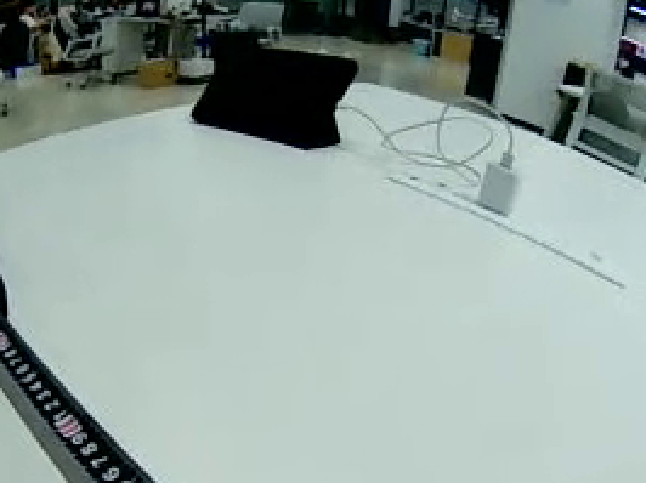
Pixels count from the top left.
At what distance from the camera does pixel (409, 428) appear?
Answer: around 0.266 m
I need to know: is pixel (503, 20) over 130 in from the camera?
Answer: yes
